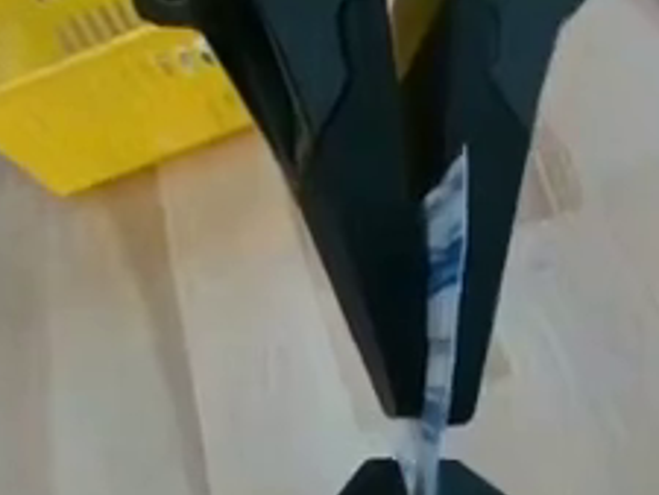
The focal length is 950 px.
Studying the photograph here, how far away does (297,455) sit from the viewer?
25.2 cm

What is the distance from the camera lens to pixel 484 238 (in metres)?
0.119

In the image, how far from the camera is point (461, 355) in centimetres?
11.8

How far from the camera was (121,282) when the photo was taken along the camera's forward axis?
0.324 metres

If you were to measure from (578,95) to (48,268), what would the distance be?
190mm

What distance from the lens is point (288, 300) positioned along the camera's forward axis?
0.292 m

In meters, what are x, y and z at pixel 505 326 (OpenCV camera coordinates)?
(0.048, 0.022, 0.259)

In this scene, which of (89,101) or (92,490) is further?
(89,101)

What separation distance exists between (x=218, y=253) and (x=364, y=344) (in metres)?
0.201

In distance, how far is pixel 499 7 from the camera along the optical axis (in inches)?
4.74

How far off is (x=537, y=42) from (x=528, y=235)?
162mm

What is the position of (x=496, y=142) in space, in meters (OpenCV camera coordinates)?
(0.021, -0.013, 0.120)

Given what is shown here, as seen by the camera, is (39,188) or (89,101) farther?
(39,188)

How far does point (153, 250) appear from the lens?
331mm

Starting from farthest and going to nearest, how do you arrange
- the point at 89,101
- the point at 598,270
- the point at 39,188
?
1. the point at 39,188
2. the point at 89,101
3. the point at 598,270

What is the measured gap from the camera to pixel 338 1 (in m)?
0.118

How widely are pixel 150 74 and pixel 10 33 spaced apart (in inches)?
3.77

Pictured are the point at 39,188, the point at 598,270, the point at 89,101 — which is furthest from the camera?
the point at 39,188

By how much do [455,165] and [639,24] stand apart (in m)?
0.237

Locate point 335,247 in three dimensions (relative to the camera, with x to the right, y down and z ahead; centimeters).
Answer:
(0.1, 0.0, 12.0)

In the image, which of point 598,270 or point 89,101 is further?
point 89,101

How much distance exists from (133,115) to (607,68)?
6.27 inches

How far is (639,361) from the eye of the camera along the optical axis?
0.237 m
